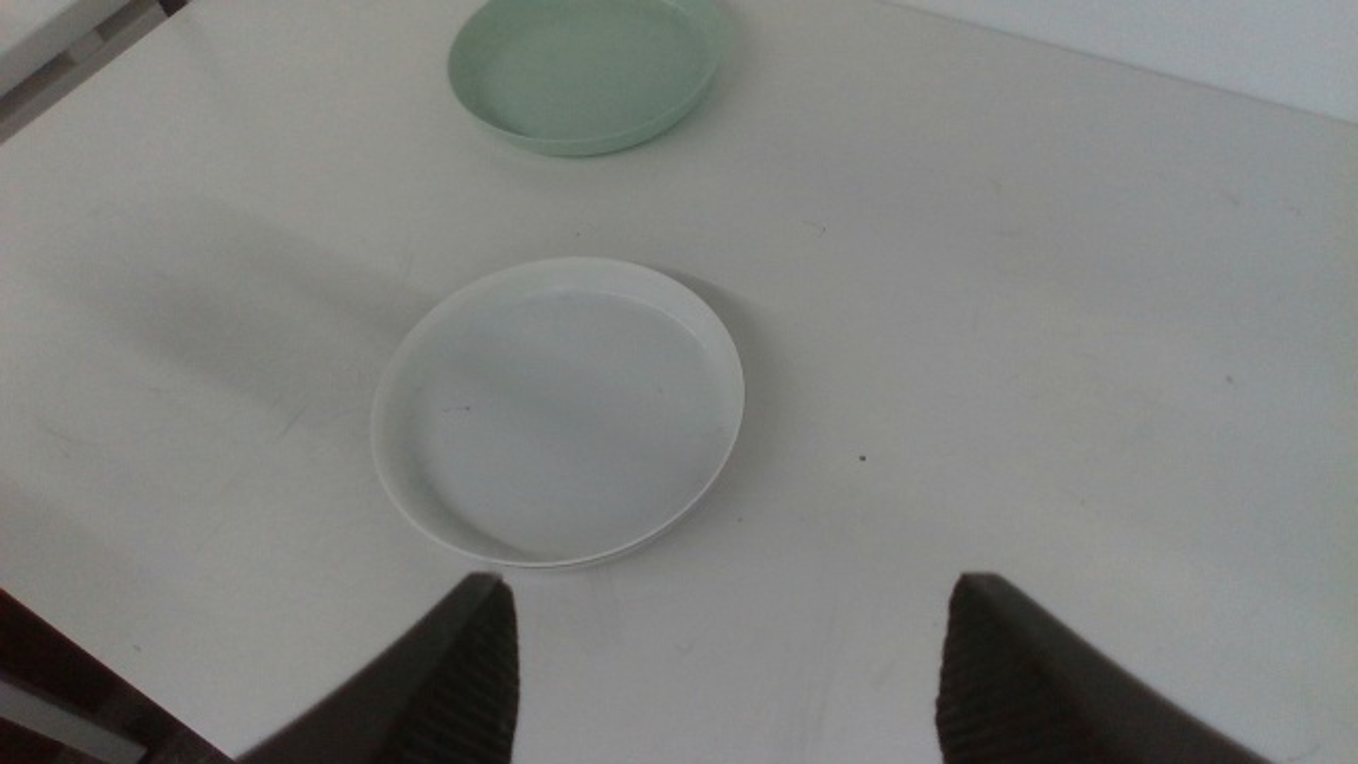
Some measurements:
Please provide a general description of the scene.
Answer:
Two shallow, round dishes, one pale green and one white, rest on a light-coloured surface with a few small marks and specks. The green dish is near the top of the image, and the white one is below it, left of centre. Two dark gripper fingers extend into view from the bottom edge.
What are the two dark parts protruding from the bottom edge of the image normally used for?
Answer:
They are gripper fingers, normally used for grasping and holding objects.
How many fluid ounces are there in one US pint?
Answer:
16 US fluid ounces
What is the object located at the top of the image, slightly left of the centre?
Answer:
It is a shallow, round, pale green dish with a raised rim.
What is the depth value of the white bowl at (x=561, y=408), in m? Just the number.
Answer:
0.492
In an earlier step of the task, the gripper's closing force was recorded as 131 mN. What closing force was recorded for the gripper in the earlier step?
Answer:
131 mN
